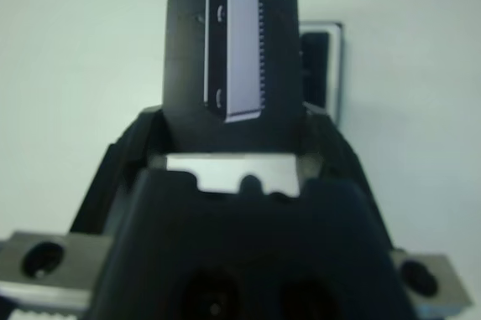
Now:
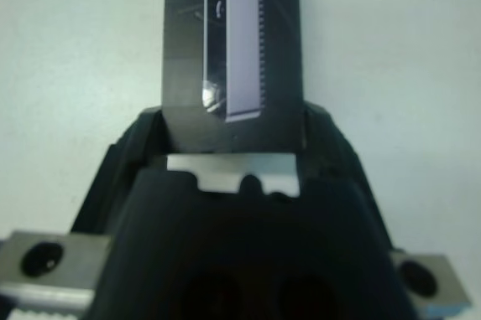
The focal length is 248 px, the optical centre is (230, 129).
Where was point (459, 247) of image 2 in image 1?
[474, 214]
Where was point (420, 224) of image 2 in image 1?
[436, 191]
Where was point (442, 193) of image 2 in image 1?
[456, 172]
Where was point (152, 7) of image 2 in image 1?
hidden
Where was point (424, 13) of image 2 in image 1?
[439, 51]
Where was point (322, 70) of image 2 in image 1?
[360, 86]
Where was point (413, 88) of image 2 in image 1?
[430, 98]
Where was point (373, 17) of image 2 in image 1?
[398, 54]
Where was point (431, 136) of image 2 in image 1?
[445, 131]
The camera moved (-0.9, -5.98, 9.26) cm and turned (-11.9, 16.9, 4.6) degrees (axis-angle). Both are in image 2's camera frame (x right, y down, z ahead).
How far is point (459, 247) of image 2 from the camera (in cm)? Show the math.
In image 1: (474, 214)
Lens distortion: too large to triangulate
Depth ≈ 13.8 cm
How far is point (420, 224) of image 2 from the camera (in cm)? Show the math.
In image 1: (436, 191)
Lens distortion: small
Corrected for the turn = (436, 191) rotated by (11.9, -16.9, -4.6) degrees = (333, 121)
Disparity in y = 121 − 224 = -103 px
Pixels from centre = 121 − 129 = -8 px
Depth = (focal length × move down − pixels from centre × move ahead) / disparity = (248 × (-5.98) − (-8) × 9.26) / (-103) = (-1483.04 − (-74.08)) / (-103) = -1408.96 / (-103) = 13.7 cm
